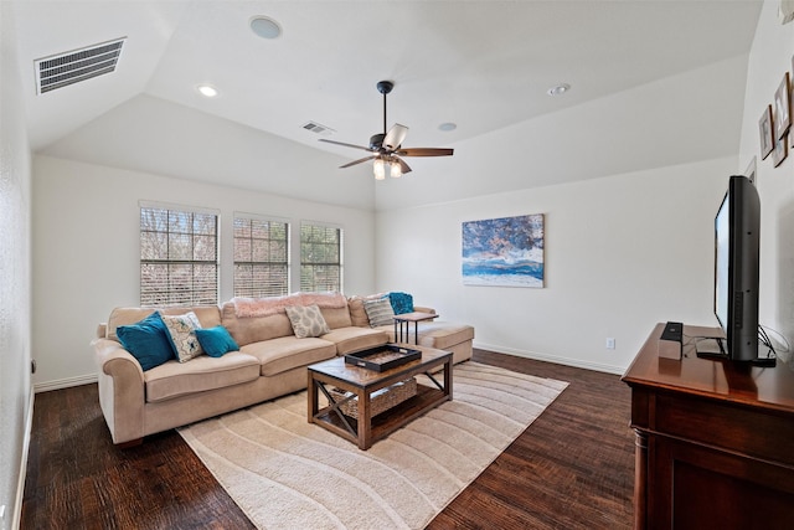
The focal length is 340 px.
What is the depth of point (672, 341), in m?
1.791
